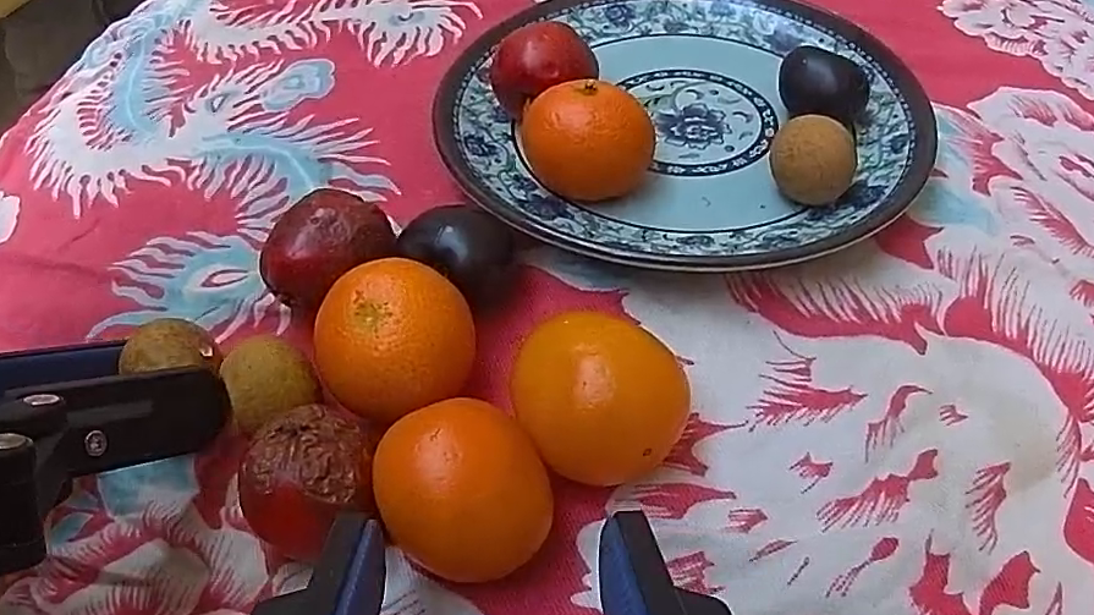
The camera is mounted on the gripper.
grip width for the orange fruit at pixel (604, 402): 3.5 cm
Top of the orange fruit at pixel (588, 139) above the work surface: 3.1 cm
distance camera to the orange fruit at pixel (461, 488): 12.4 cm
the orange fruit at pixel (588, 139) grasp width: 3.4 cm
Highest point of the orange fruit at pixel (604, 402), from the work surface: 2.6 cm
